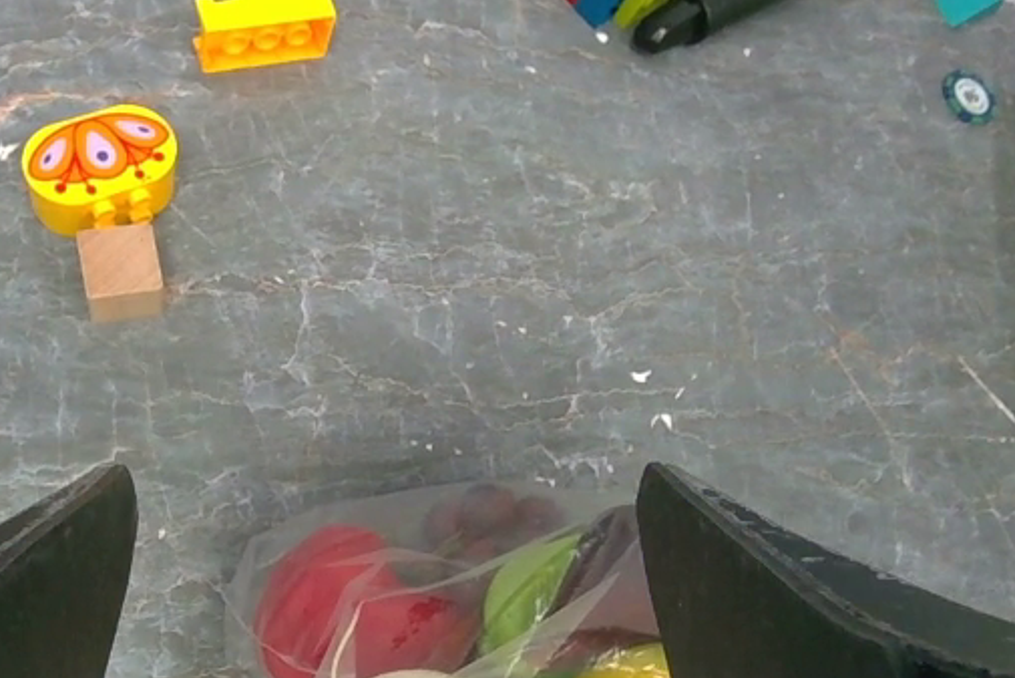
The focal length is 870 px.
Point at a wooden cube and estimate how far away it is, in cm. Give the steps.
Pixel: (115, 248)
Opposite edges: (114, 227), (129, 318)
Span in pixels = √((129 - 114)² + (318 - 227)²) = 92 px
Real span ≈ 3.8 cm
Depth = focal length · real span / span in pixels = 870 · 3.8 / 92 = 35.9 cm
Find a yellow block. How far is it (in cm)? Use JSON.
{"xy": [268, 27], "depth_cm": 41.2}
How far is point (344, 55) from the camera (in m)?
0.446
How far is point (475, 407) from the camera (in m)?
0.406
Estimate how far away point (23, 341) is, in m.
0.362
